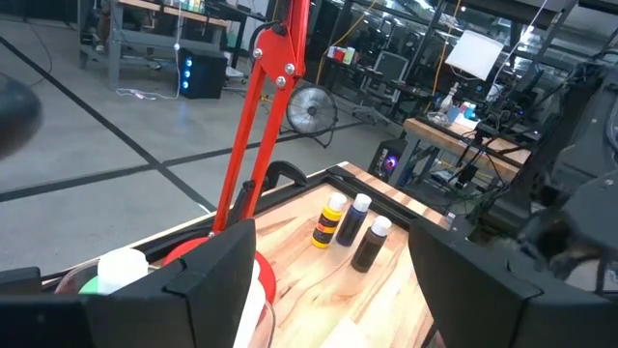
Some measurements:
**Question:** Report fingertip-to-white cap at pixel (382, 223) range.
**Answer:** Roughly 40.5 centimetres.

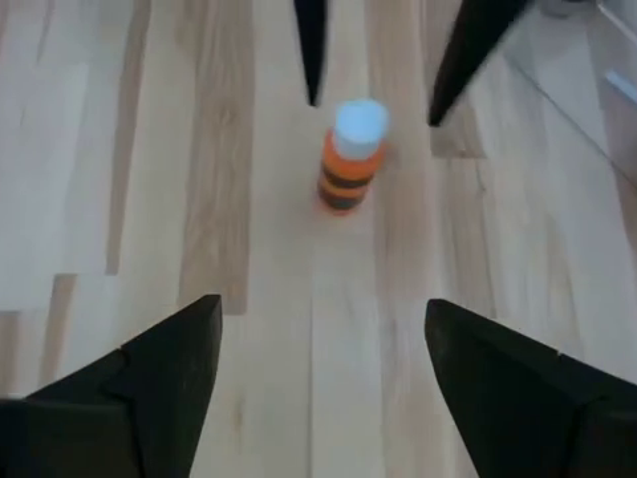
**Question:** Report fingertip-to-white cap at pixel (360, 128) range.
**Answer:** Roughly 12.7 centimetres.

